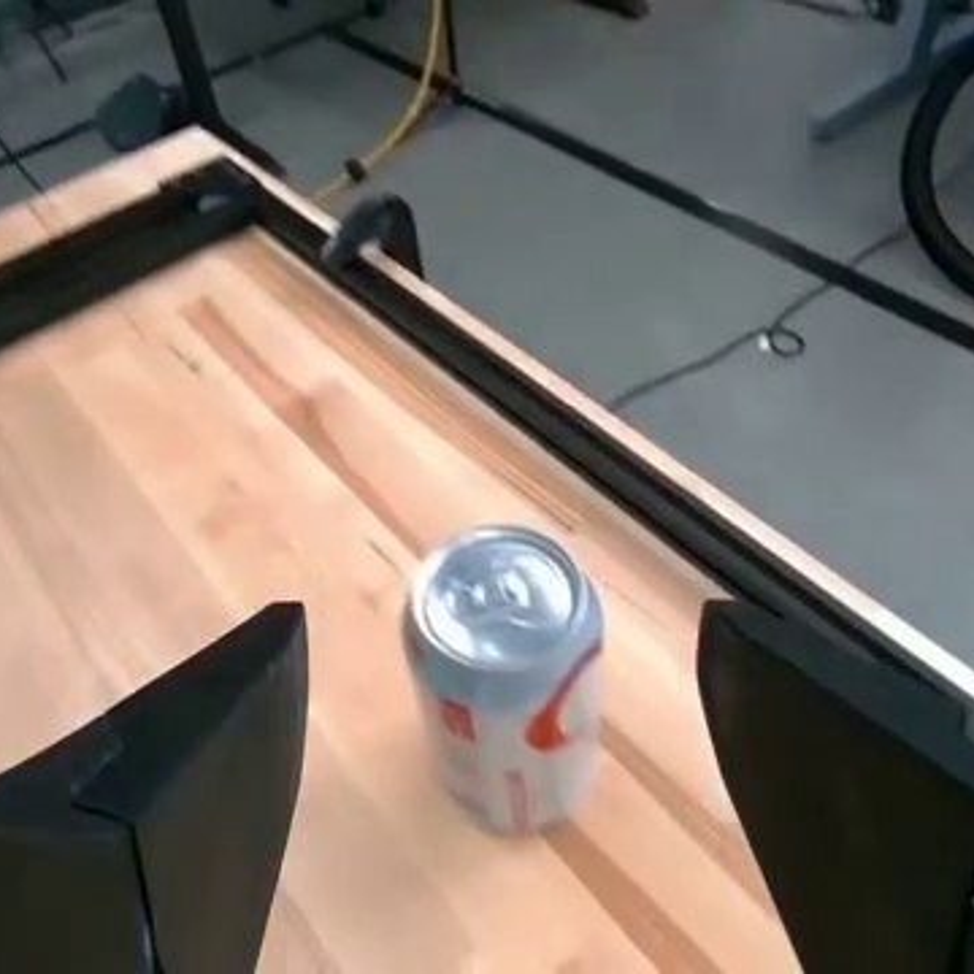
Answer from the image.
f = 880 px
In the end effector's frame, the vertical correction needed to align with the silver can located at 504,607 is 2.9in down.
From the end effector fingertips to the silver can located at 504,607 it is 6.4in.
